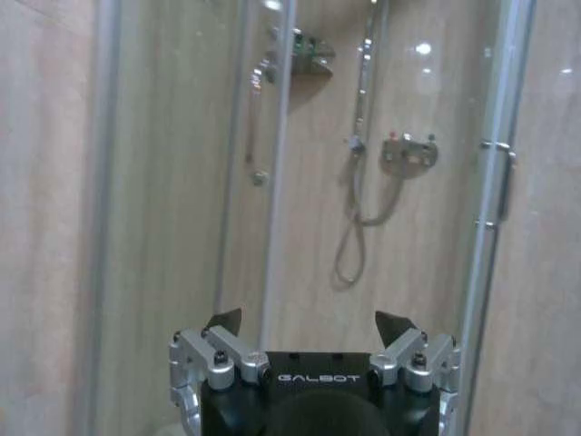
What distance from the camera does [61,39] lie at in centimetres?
59.4

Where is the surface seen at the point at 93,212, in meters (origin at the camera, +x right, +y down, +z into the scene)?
(-0.466, -0.016, 0.673)

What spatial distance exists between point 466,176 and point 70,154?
3.933 ft

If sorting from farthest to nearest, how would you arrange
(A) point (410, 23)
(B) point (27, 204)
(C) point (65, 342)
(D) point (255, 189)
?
(A) point (410, 23) > (C) point (65, 342) > (B) point (27, 204) > (D) point (255, 189)

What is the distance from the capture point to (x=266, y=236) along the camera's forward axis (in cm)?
53.1

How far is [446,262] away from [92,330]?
112.6cm

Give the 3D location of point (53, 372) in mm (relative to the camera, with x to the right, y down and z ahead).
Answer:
(-533, 249, 643)

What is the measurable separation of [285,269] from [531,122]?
1.015m

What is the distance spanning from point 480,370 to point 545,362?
0.634ft

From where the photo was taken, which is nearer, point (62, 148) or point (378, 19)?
point (62, 148)

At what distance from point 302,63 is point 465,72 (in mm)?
630

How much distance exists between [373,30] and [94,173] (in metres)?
1.072

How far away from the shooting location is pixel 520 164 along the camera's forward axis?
37.91 inches

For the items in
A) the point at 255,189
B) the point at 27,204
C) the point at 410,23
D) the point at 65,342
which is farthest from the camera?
the point at 410,23

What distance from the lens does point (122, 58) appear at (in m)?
0.660

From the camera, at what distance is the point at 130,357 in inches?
31.35

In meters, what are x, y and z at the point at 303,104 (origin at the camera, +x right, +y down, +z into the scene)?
(0.035, -0.399, 1.347)

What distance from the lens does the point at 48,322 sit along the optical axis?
0.625m

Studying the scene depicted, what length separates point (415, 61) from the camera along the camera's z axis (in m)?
1.152

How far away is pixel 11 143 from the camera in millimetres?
545

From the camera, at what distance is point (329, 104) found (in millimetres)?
1296

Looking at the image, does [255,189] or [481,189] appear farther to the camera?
[481,189]

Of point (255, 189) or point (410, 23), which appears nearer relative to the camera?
point (255, 189)
